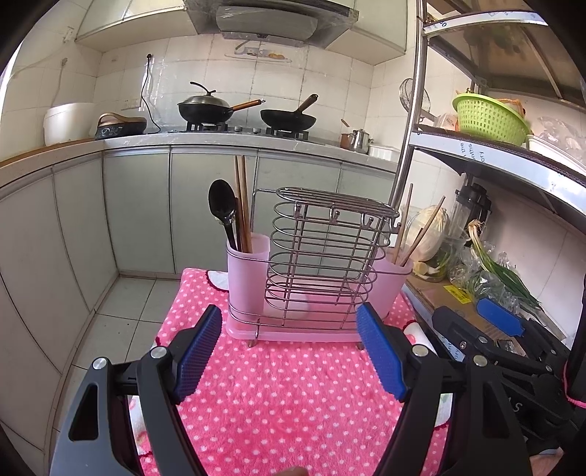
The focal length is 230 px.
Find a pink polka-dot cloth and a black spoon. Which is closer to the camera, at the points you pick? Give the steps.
Pink polka-dot cloth: at (267, 409), depth: about 24.2 cm
Black spoon: at (220, 195), depth: about 27.0 cm
Depths: 24.2 < 27.0
Answer: pink polka-dot cloth
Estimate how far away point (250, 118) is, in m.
1.30
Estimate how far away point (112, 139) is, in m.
0.70
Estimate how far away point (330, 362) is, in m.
0.33
